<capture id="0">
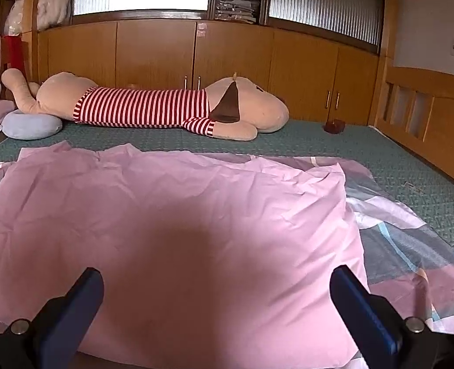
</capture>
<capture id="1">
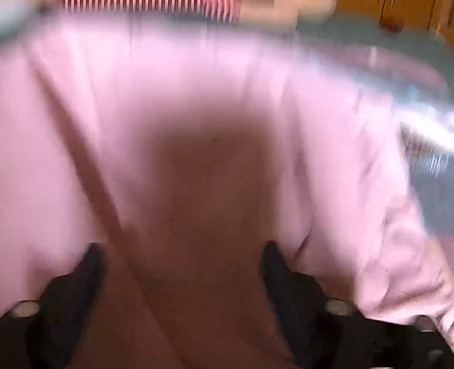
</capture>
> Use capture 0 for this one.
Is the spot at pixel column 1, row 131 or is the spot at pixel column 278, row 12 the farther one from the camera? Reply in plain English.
The spot at pixel column 278, row 12, it's more distant.
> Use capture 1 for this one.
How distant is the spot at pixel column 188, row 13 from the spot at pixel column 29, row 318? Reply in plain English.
About 876mm.
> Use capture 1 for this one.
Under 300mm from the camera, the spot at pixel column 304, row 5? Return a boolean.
false
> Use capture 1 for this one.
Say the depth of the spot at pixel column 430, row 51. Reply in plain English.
It's about 866mm away.
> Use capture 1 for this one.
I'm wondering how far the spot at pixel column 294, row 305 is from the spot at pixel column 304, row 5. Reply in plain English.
roughly 896mm
